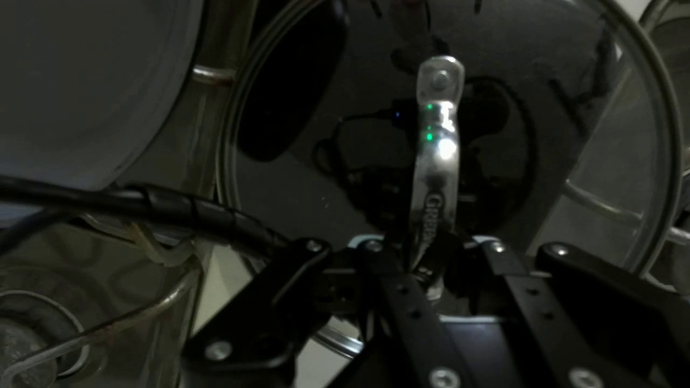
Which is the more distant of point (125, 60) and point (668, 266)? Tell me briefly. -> Farther: point (668, 266)
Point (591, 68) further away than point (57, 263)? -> nope
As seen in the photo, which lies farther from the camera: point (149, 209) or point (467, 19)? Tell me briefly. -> Point (467, 19) is further.
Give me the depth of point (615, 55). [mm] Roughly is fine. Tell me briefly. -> It's roughly 188 mm from the lens.
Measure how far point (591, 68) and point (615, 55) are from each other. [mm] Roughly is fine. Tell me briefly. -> My estimate is 12 mm.
